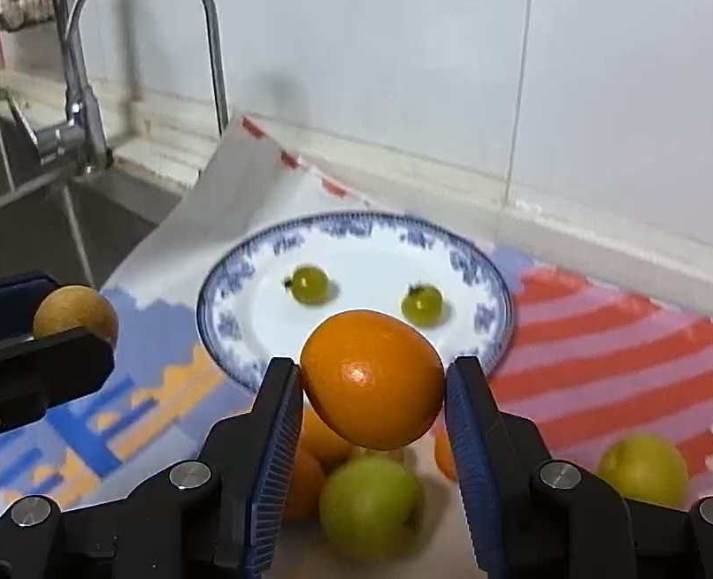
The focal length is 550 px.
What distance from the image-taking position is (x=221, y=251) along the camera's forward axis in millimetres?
456

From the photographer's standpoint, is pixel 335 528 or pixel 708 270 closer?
pixel 335 528

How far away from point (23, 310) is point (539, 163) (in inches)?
14.19

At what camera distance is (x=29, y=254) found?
60.4 centimetres

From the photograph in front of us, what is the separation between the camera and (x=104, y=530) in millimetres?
73

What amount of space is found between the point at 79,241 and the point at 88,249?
2.0cm

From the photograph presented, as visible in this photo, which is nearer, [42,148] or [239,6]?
[239,6]

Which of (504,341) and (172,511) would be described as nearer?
(172,511)

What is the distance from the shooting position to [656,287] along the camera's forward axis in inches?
14.42

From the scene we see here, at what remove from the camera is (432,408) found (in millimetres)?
118

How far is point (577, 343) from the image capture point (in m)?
0.355

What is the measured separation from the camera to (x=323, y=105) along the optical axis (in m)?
0.483

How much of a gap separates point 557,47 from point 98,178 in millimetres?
529

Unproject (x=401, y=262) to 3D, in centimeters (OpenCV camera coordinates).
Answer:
(3.5, -2.1, 42.6)

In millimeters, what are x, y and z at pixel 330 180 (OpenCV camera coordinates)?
(-24, -99, 491)

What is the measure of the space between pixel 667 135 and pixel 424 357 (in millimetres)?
305

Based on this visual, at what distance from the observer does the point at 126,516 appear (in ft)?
0.232

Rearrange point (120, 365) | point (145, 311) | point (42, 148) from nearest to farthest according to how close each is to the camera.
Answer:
point (120, 365) < point (145, 311) < point (42, 148)

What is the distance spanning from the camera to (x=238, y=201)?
46.1cm

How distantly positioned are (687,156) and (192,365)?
36.3 centimetres

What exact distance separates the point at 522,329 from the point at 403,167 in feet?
0.593

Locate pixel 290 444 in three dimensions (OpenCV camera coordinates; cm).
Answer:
(-1.3, 3.1, 10.4)

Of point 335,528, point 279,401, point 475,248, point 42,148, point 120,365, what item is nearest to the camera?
point 279,401
